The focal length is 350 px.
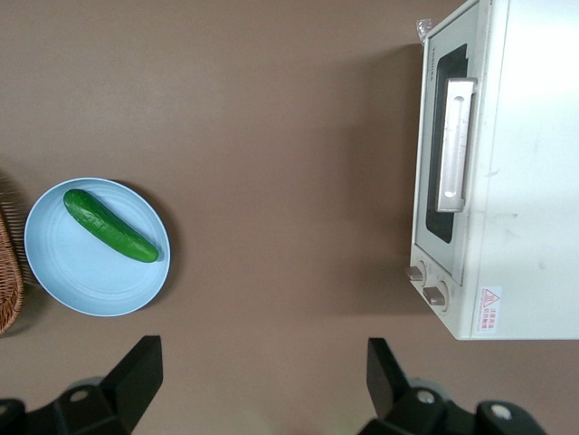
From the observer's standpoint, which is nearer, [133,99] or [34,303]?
[133,99]

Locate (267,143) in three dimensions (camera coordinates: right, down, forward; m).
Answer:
(-0.040, -0.113, 0.530)

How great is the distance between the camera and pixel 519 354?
613mm

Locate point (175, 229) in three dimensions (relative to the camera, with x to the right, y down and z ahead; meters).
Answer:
(-0.190, 0.019, 0.557)

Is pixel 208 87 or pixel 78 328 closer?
pixel 208 87

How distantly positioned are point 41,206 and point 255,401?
482 millimetres

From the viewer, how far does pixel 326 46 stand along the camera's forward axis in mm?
502

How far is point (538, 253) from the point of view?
0.354m

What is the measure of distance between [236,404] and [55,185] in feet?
1.579

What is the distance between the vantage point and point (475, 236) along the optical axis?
35.2cm

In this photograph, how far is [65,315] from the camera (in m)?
0.588

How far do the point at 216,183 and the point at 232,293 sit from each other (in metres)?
0.184

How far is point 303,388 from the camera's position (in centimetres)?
62.3

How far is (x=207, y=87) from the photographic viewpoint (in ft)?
1.679

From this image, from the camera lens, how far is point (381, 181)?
1.789ft

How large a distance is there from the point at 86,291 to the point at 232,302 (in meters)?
0.238

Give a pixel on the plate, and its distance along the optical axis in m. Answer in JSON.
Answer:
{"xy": [82, 276], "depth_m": 0.564}

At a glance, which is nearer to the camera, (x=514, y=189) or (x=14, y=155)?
(x=514, y=189)
